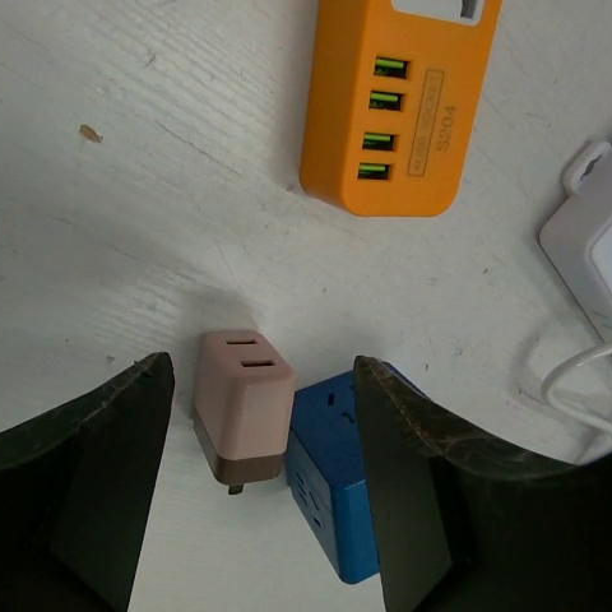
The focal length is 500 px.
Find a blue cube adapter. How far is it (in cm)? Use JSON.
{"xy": [327, 491], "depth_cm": 18.5}
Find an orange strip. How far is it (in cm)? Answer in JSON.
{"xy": [400, 109], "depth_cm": 15.9}
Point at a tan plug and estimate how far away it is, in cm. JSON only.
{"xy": [242, 406], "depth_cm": 17.0}
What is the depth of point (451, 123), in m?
0.167
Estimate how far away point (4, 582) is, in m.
0.066
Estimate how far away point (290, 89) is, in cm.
17.2
